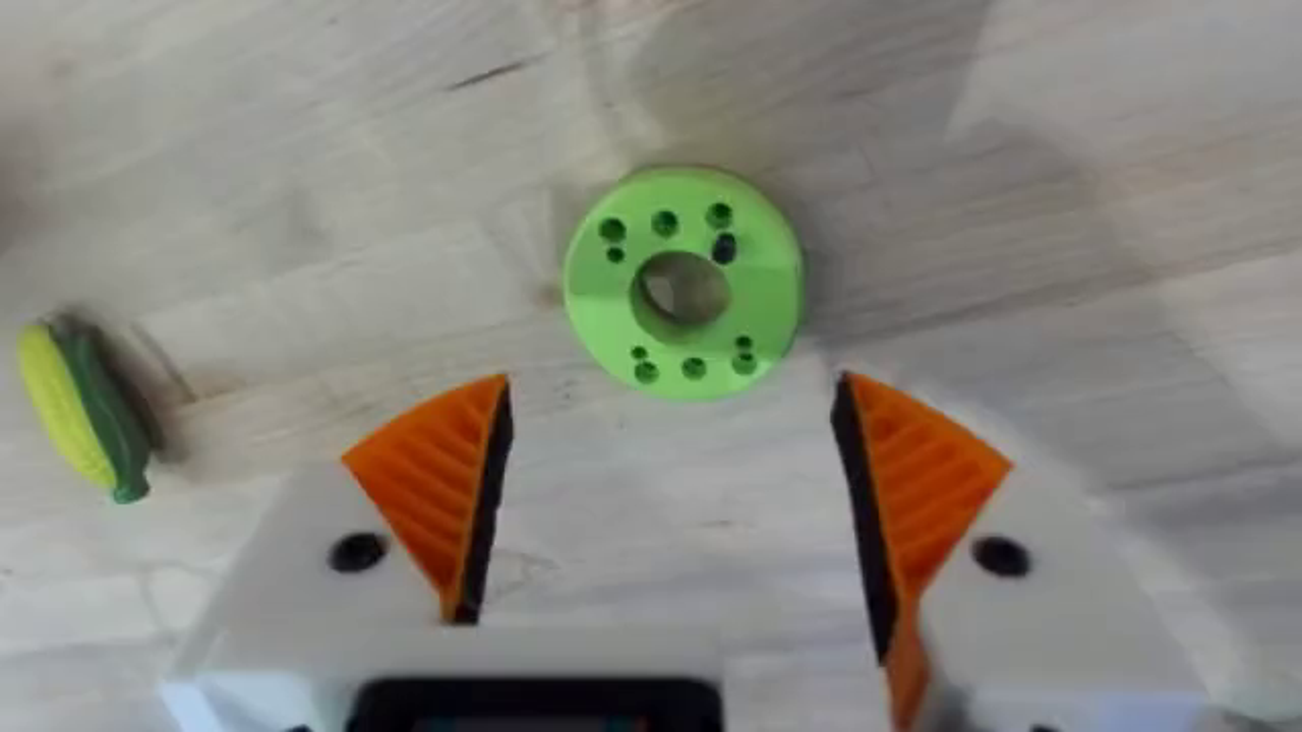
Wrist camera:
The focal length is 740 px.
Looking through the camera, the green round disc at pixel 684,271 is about 0.284 meters away.
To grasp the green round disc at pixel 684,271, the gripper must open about 0.086 meters.
